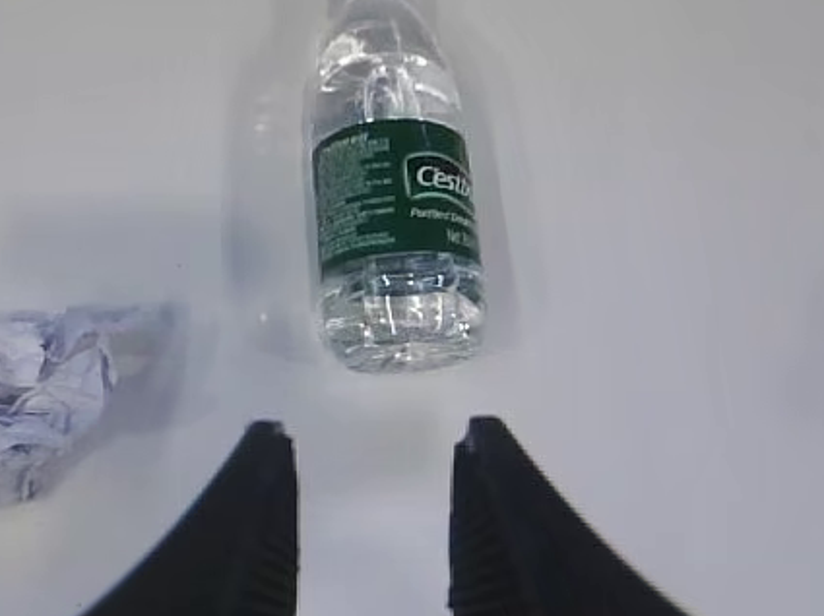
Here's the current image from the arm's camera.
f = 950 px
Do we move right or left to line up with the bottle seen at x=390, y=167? Should be right.
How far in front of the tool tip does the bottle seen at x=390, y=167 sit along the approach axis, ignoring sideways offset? Approx. 22.2 centimetres.
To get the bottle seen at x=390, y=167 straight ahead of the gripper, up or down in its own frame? Move down.
